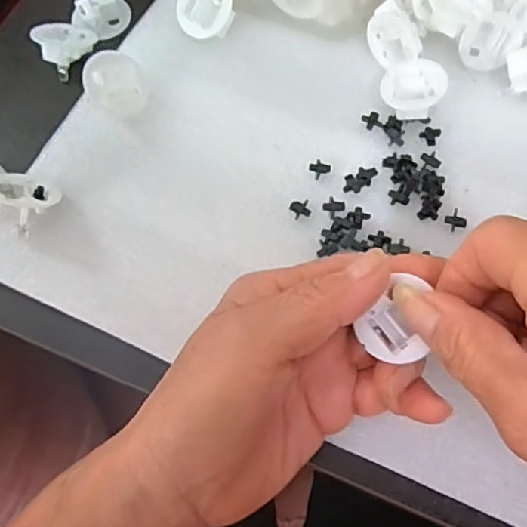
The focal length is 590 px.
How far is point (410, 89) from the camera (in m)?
0.292
